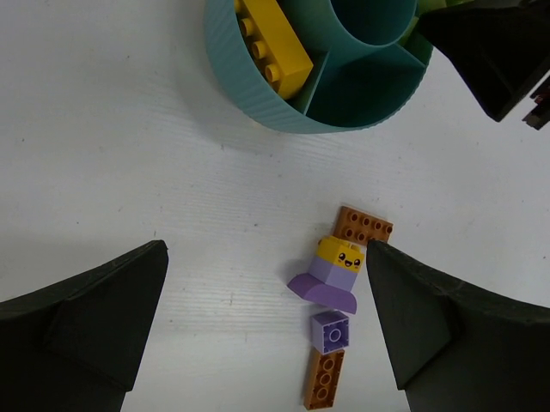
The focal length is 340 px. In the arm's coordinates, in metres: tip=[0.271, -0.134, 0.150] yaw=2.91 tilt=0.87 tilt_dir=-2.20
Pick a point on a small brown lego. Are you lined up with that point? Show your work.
Small brown lego: at (323, 373)
Where the gripper would land if it went straight down: (199, 213)
Offset right in the image ≈ 0.119 m
Offset up in the image ≈ -0.171 m
Image right, in the arm's axes = (cos(yaw), sin(yaw)) = (cos(2.91), sin(2.91)) = (-0.973, 0.230)
Image up, in the arm's axes = (-sin(yaw), cos(yaw)) = (-0.230, -0.973)
Move = offset right · image right + offset up · image up = 0.119 · (-0.973, 0.230) + (-0.171) · (-0.230, -0.973) = (-0.076, 0.194) m
Goal = tip + move = (0.271, -0.134) + (-0.076, 0.194) = (0.195, 0.060) m
Length of the move = √((-0.076)² + 0.194²) = 0.208 m
Lined up (within 0.02 m)? 0.208 ≥ 0.02, so no
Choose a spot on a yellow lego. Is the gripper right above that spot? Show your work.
Yellow lego: at (281, 59)
Where the gripper would land if it went straight down: (199, 213)
Offset right in the image ≈ 0.026 m
Offset up in the image ≈ 0.095 m
Image right, in the arm's axes = (cos(yaw), sin(yaw)) = (cos(2.91), sin(2.91)) = (-0.973, 0.230)
Image up, in the arm's axes = (-sin(yaw), cos(yaw)) = (-0.230, -0.973)
Move = offset right · image right + offset up · image up = 0.026 · (-0.973, 0.230) + 0.095 · (-0.230, -0.973) = (-0.047, -0.086) m
Goal = tip + move = (0.271, -0.134) + (-0.047, -0.086) = (0.224, -0.220) m
Length of the move = √((-0.047)² + (-0.086)²) = 0.098 m
Lined up (within 0.02 m)? 0.098 ≥ 0.02, so no
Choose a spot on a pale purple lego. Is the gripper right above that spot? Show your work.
Pale purple lego: at (329, 325)
Where the gripper would land if it went straight down: (199, 213)
Offset right in the image ≈ 0.121 m
Offset up in the image ≈ -0.116 m
Image right, in the arm's axes = (cos(yaw), sin(yaw)) = (cos(2.91), sin(2.91)) = (-0.973, 0.230)
Image up, in the arm's axes = (-sin(yaw), cos(yaw)) = (-0.230, -0.973)
Move = offset right · image right + offset up · image up = 0.121 · (-0.973, 0.230) + (-0.116) · (-0.230, -0.973) = (-0.091, 0.141) m
Goal = tip + move = (0.271, -0.134) + (-0.091, 0.141) = (0.180, 0.007) m
Length of the move = √((-0.091)² + 0.141²) = 0.168 m
Lined up (within 0.02 m)? 0.168 ≥ 0.02, so no
